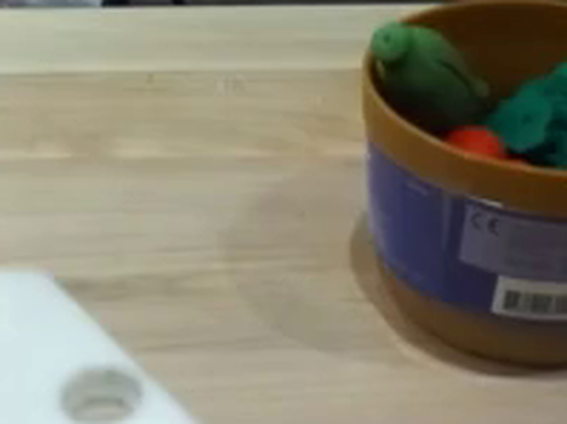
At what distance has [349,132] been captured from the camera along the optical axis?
21.42 inches

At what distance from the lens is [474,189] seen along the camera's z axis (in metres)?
0.359

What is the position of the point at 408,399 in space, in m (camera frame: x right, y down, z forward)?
(0.046, 0.069, 0.396)

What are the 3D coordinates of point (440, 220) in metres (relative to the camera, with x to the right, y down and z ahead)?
(0.056, 0.003, 0.376)

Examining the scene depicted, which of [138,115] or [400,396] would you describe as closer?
[400,396]

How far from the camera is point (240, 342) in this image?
417mm

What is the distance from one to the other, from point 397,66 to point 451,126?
0.039 meters

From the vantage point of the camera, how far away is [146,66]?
0.597 meters

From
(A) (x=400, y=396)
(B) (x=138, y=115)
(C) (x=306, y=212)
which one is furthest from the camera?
(B) (x=138, y=115)

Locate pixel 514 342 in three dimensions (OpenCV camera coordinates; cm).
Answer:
(8.5, 4.8, 39.6)

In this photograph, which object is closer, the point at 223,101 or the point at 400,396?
the point at 400,396

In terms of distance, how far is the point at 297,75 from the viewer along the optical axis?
0.594 meters

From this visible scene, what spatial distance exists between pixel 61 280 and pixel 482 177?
0.622ft

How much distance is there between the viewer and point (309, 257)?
0.461 meters

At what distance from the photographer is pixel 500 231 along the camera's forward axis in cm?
36.5

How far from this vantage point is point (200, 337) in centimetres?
41.9

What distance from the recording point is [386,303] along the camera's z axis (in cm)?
43.9

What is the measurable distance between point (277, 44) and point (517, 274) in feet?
0.955

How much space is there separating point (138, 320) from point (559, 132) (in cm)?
18.8

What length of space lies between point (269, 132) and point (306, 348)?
160mm

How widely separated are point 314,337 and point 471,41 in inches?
5.79

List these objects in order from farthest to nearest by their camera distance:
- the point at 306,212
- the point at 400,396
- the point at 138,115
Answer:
1. the point at 138,115
2. the point at 306,212
3. the point at 400,396
